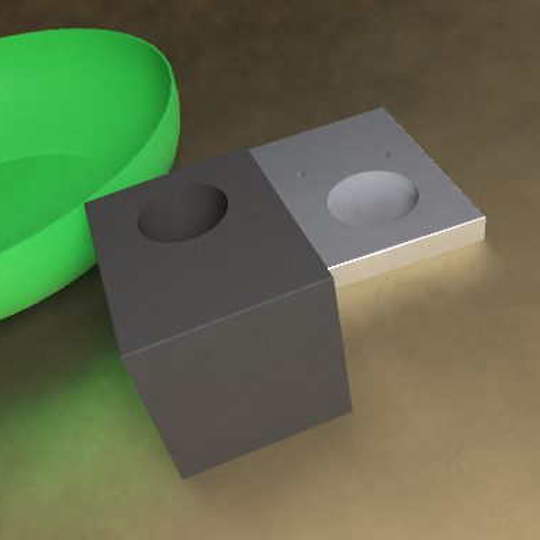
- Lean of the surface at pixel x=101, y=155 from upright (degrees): 64°
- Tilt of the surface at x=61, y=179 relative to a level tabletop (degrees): 0°
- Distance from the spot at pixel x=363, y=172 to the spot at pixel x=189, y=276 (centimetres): 15.9 centimetres
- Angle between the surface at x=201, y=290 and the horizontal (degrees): 0°
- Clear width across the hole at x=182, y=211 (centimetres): 3.6 centimetres
